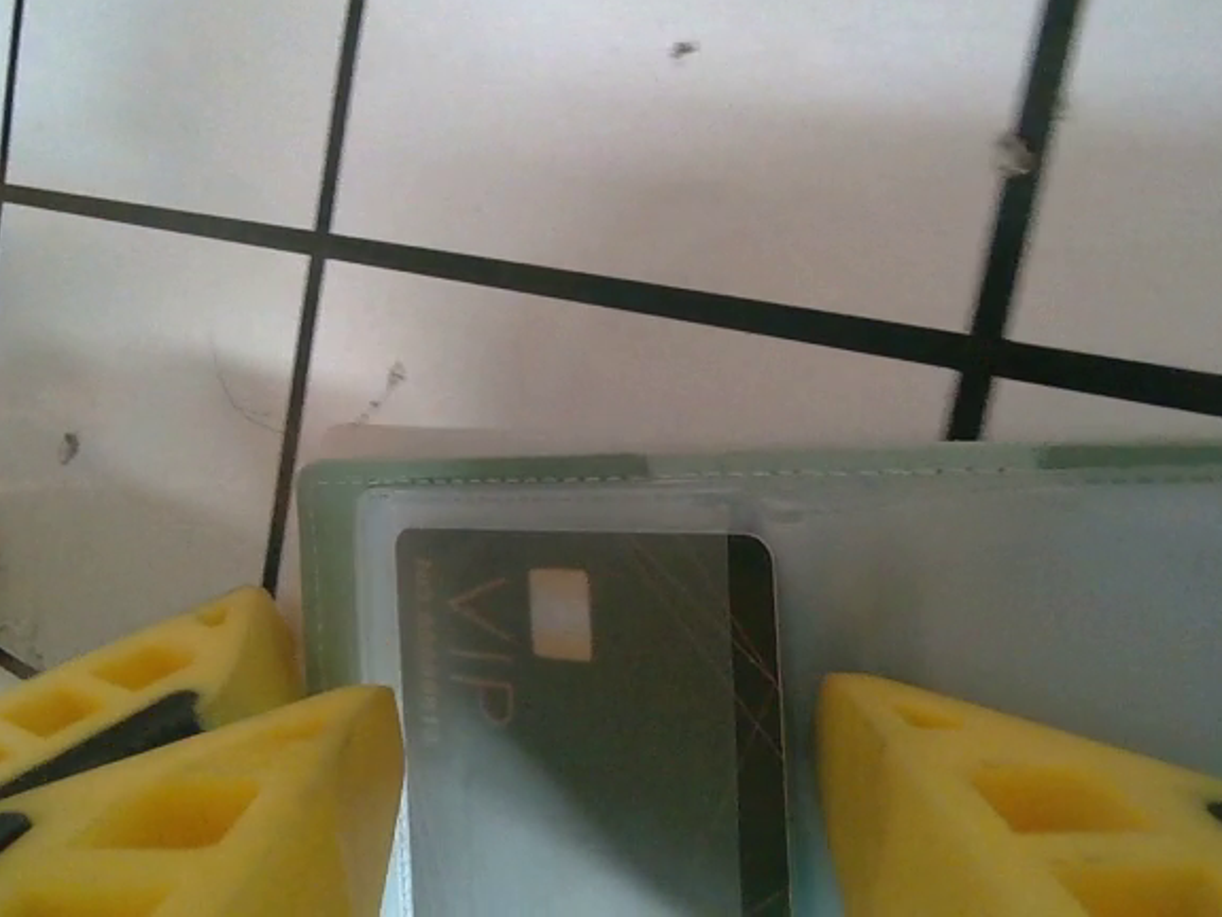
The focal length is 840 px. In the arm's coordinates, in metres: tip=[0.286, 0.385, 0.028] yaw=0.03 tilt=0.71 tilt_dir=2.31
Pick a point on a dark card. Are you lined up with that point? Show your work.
Dark card: at (590, 724)
Where the gripper would land if it went straight down: (648, 701)
Error right in the picture ≈ -0.008 m
Error up in the picture ≈ -0.005 m
Picture right, in the arm's axes = (cos(yaw), sin(yaw)) = (cos(0.03), sin(0.03)) = (1.000, 0.030)
Picture up, in the arm's axes = (-sin(yaw), cos(yaw)) = (-0.030, 1.000)
Move = error right × picture right + error up × picture up = -0.008 × (1.000, 0.030) + (-0.005) × (-0.030, 1.000) = (-0.008, -0.005) m
New position = tip + move = (0.286, 0.385) + (-0.008, -0.005) = (0.278, 0.380) m
Distance to move = √((-0.008)² + (-0.005)²) = 0.009 m
Lined up (within 0.02 m)? 0.009 < 0.02, so yes
